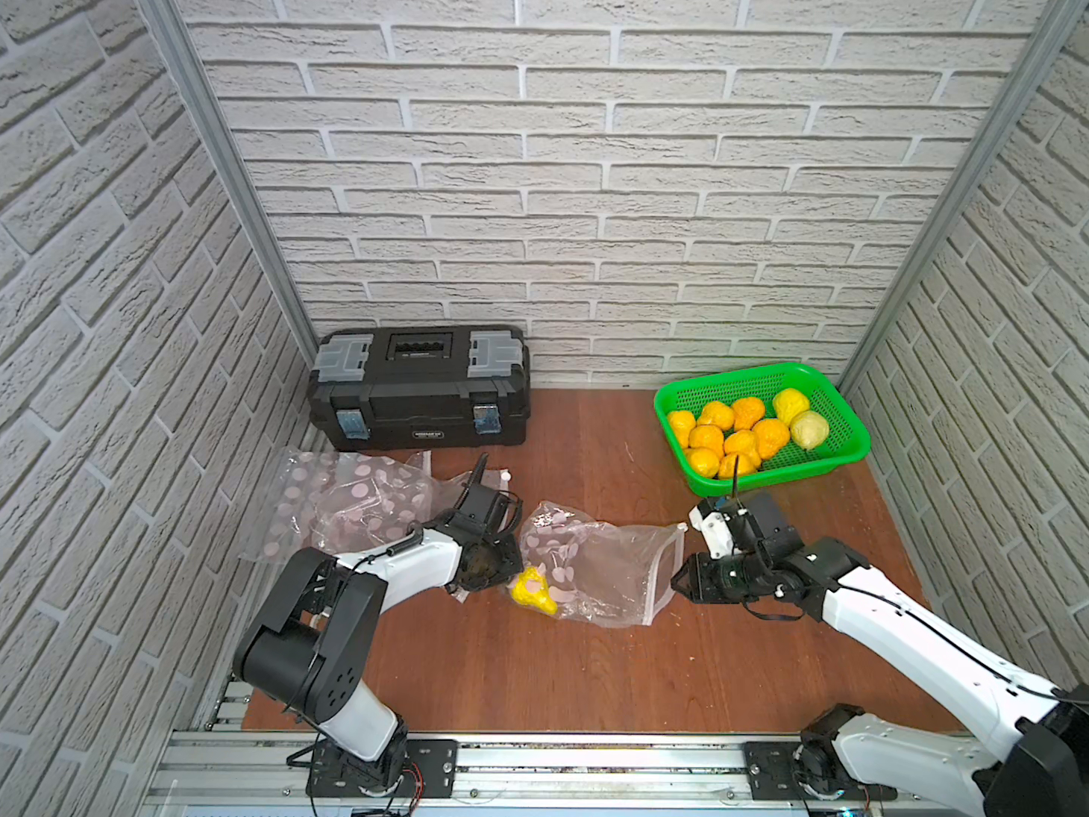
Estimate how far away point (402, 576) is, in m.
0.554
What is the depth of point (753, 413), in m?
1.115
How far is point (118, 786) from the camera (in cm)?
68.4
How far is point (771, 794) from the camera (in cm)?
73.6
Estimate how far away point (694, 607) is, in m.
0.909
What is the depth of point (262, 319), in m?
0.997
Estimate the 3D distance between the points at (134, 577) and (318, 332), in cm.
61.1
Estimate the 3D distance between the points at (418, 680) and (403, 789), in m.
0.145
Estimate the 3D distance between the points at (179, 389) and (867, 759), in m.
1.004
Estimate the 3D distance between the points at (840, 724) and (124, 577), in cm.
91.2
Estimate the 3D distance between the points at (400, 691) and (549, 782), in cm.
25.8
